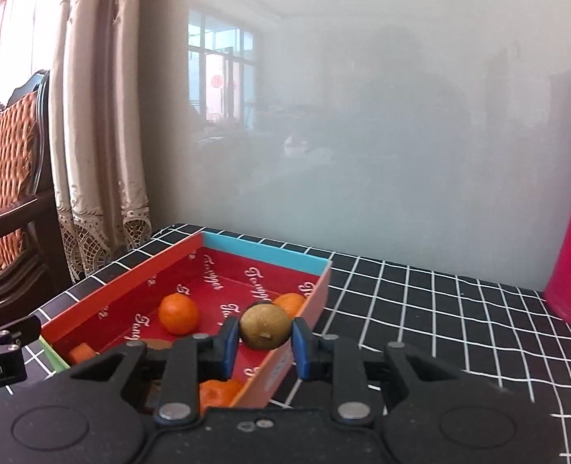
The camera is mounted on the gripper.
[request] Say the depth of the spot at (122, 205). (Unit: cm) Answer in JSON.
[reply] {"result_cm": 55.3}
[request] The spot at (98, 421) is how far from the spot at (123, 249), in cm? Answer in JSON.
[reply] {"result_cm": 63.2}
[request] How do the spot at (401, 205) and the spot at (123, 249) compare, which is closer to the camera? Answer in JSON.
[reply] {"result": "spot at (401, 205)"}
